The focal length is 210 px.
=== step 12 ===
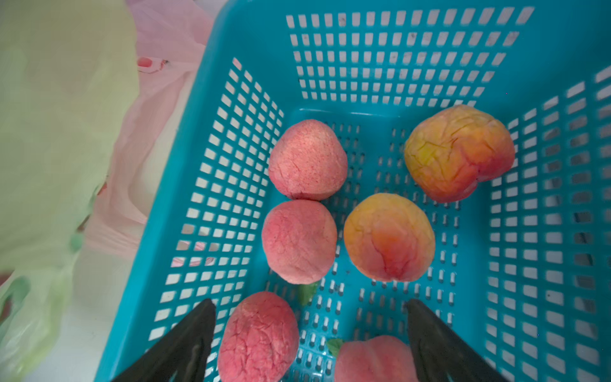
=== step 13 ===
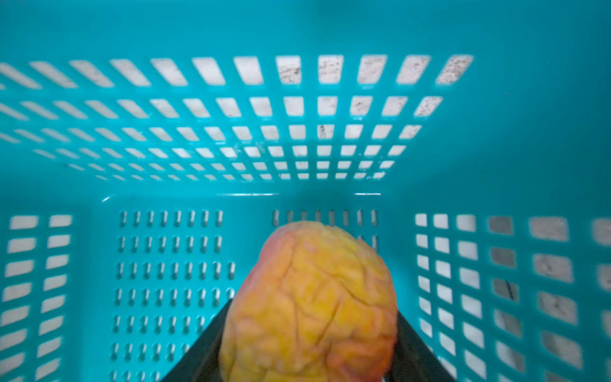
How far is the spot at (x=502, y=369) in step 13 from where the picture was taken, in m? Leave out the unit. 0.078
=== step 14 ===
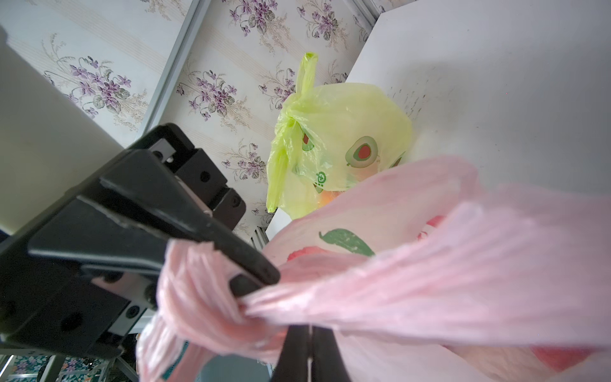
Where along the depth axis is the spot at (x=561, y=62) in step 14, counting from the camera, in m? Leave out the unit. 0.264
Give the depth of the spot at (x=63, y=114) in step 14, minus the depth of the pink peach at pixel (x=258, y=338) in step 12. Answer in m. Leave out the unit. -0.066
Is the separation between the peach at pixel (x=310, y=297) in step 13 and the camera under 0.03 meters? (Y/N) N
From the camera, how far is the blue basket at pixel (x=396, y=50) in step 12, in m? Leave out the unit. 0.176
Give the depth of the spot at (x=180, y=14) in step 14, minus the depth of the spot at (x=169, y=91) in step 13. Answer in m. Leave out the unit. 0.413
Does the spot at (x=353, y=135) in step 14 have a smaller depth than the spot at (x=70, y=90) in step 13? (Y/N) N
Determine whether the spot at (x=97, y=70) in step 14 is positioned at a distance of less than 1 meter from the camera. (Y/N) Y
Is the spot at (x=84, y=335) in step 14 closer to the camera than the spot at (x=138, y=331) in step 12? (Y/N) Y
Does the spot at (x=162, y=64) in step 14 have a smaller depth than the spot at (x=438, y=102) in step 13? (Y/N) N
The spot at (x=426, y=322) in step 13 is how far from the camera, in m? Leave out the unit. 0.115
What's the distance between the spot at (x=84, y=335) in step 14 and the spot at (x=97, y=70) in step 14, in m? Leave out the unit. 0.584
